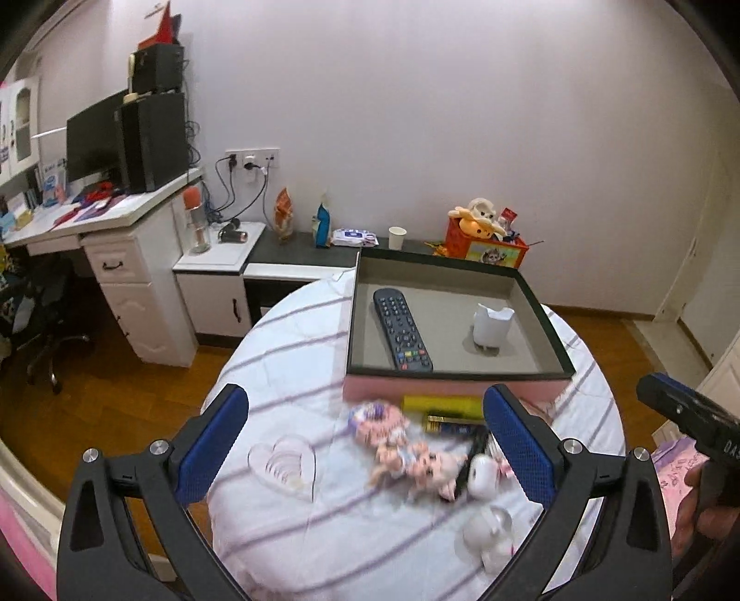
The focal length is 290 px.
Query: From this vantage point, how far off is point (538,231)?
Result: 128.9 centimetres
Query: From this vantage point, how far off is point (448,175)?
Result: 112.6 centimetres
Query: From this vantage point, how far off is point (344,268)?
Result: 106.3 centimetres
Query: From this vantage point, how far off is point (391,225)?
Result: 127.3 centimetres
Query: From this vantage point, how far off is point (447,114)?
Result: 95.2 centimetres
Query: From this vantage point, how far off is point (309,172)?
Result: 110.5 centimetres
